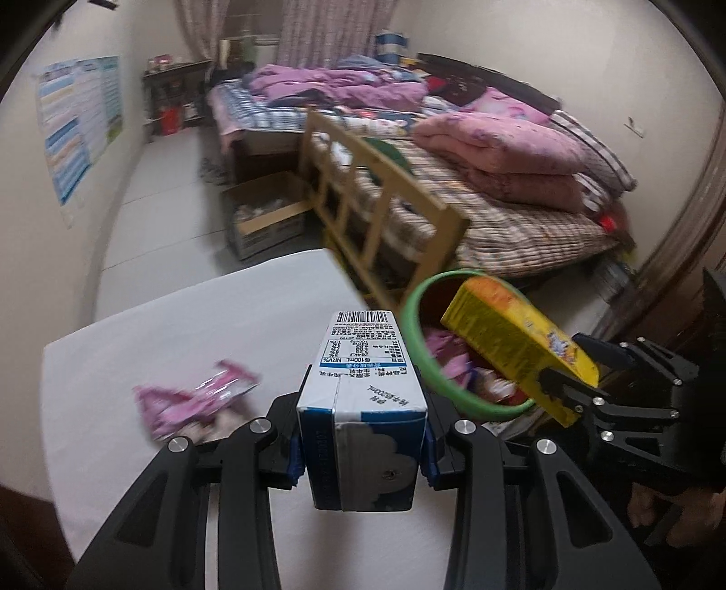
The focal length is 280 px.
Question: Farther one, the point at <313, 410> or the point at <223, 194>?
Answer: The point at <223, 194>.

Question: Looking at this photo, would you say the point at <176, 389> is nearer to the camera than the point at <322, 239>? Reply YES or NO.
Answer: YES.

Question: Q: distance between the point at <223, 194> and the point at <317, 70>? [cm]
Answer: 109.8 cm.

Question: Would you say the point at <317, 70> sits under 200 cm away from the camera? Reply YES or NO.
Answer: YES.

